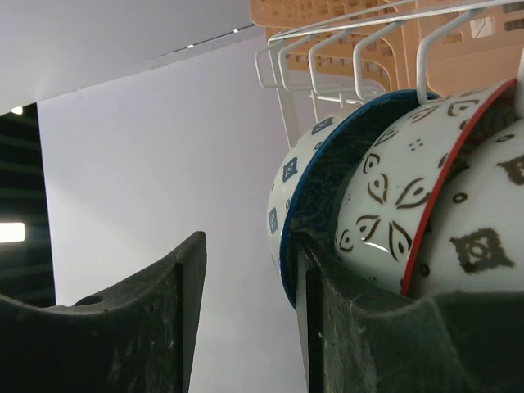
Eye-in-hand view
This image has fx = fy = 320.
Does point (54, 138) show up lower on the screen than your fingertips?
No.
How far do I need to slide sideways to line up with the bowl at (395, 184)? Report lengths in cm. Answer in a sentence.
In the left-right direction, the bowl at (395, 184) is displaced from the claw by 4.4 cm right.
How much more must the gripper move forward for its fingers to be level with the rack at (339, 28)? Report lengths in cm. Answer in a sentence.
In the pointing direction, the distance still to close between the jaws and the rack at (339, 28) is 11.0 cm.
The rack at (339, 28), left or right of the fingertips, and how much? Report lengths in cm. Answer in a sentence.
The left/right gap between the gripper fingers and the rack at (339, 28) measures 5.2 cm right.
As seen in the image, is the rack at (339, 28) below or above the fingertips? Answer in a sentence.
In the image, the rack at (339, 28) is above the fingertips.
